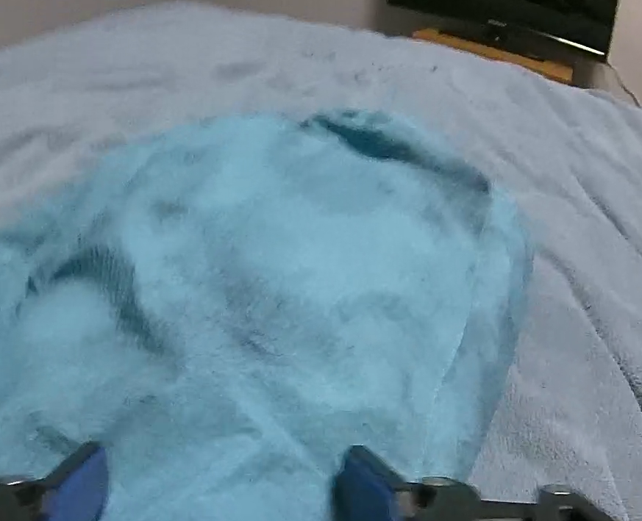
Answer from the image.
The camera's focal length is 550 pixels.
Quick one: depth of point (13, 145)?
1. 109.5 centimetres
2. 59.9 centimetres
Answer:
2
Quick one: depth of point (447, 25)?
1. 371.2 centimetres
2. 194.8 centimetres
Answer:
2
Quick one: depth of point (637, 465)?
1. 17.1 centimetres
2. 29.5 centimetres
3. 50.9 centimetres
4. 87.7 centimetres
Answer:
2
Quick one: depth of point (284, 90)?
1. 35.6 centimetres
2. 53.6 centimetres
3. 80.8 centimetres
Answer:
3
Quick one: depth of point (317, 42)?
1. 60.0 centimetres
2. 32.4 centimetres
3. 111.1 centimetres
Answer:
3
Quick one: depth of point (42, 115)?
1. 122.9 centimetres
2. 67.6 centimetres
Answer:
2
